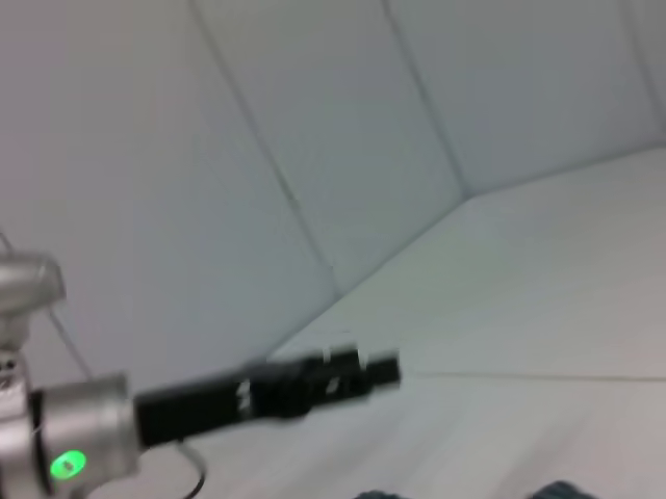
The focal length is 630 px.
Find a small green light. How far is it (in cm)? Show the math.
Location: (68, 465)
Edge pixels: (61, 454), (74, 475)
Size in pixels = √((74 − 61)² + (475 − 454)²) = 25 px
Physical size ≈ 1.5 cm
Distance = focal length × physical size / size in pixels = 630 × 1.5 / 25 = 37.8 cm
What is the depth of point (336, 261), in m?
1.059
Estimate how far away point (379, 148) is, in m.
1.126
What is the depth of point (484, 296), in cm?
76.8
